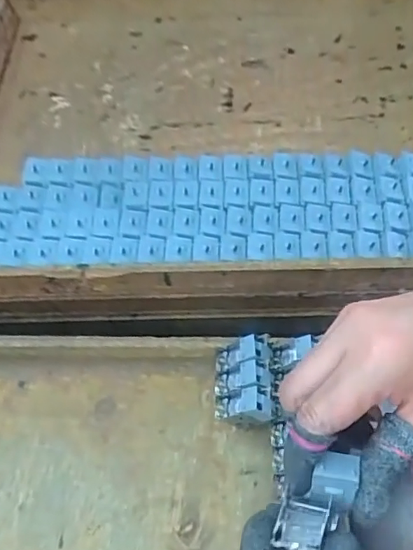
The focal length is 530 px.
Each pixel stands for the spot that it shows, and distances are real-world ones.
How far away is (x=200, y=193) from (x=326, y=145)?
0.507ft

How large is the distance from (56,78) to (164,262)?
30.0 centimetres

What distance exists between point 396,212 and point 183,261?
0.19m

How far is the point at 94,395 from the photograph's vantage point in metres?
0.50

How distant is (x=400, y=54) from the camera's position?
622 millimetres

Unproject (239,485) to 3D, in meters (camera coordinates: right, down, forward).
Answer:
(0.028, 0.185, 0.442)

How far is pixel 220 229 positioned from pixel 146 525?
263 mm

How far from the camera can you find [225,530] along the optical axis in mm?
421

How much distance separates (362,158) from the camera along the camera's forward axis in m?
0.51

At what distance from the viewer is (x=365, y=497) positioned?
233mm

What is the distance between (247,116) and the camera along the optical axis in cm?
59.9

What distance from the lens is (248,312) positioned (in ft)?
1.68

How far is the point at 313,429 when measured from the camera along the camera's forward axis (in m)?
0.23

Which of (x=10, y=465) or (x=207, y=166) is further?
(x=207, y=166)

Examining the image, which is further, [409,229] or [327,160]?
[327,160]

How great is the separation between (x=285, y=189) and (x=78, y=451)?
297mm

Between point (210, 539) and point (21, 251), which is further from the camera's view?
point (21, 251)

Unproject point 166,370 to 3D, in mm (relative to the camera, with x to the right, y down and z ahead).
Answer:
(-36, 92, 506)

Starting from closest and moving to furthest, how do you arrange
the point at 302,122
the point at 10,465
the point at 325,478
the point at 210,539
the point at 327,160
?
the point at 325,478, the point at 210,539, the point at 10,465, the point at 327,160, the point at 302,122

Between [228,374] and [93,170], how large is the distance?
0.751 ft

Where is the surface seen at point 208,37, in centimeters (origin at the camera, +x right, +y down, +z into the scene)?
(1.0, -26.3, 67.0)

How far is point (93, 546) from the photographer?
42.1 cm

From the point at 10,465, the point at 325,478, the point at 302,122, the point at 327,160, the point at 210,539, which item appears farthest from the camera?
the point at 302,122
